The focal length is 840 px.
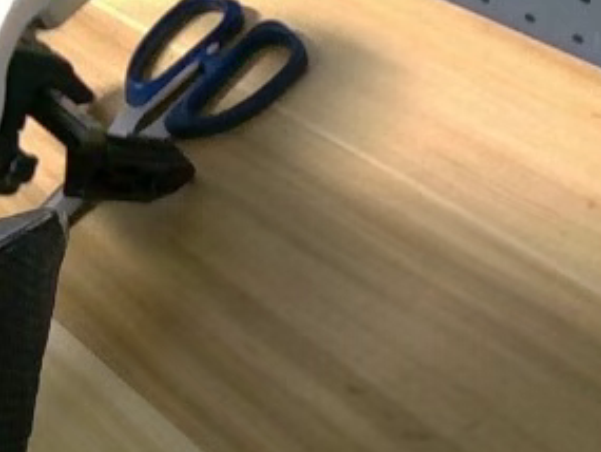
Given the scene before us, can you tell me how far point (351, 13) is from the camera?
16.53 inches

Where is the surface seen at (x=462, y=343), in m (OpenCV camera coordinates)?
(0.061, 0.044, 0.319)

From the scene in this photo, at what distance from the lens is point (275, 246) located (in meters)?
0.354

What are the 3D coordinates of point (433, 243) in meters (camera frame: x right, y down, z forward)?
(0.054, 0.007, 0.343)

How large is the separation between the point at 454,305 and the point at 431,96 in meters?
0.106

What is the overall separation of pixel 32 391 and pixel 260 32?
34.1 cm

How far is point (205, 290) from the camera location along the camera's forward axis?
34.8 cm

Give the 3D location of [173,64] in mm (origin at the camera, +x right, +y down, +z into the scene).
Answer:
(-64, -82, 411)

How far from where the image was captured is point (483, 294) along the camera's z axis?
1.075 feet

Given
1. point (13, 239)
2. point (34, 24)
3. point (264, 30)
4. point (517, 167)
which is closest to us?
point (13, 239)

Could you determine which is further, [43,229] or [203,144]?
[203,144]

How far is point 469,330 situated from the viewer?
1.054 ft

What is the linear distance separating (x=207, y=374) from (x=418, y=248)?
9.9cm

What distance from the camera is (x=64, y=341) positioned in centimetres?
34.5

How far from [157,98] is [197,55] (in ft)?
0.106

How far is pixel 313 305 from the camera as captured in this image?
13.25 inches

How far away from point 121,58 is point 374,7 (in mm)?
135

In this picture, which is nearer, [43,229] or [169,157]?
[43,229]

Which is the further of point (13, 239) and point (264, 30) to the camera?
point (264, 30)

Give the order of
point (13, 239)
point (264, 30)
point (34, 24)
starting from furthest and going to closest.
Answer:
point (264, 30), point (34, 24), point (13, 239)

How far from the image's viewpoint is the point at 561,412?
30.0 centimetres

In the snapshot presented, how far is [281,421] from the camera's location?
314 millimetres

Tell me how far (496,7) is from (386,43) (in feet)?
0.182
